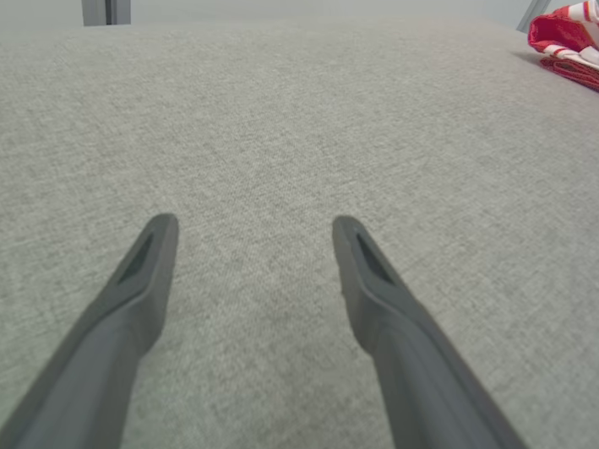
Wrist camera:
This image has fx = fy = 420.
**Work out how far the spot at pixel (x=111, y=9) is from the camera's viewpoint. Roughly is fine. Write numbers in words.**
fifty-three centimetres

**What is the direct line distance between the spot at pixel (x=277, y=277) and the spot at pixel (x=556, y=220)? Roughly is fine. Write numbers in words.**
thirteen centimetres

**i need the depth for the spot at pixel (x=476, y=142)
Roughly is fine. Write numbers in words.**
twenty-one centimetres

**please estimate depth for the spot at pixel (x=190, y=443)
Roughly is fine. Write numbers in words.**
nine centimetres

**farther from camera: the spot at pixel (x=277, y=277) or the spot at pixel (x=108, y=60)?**
the spot at pixel (x=108, y=60)

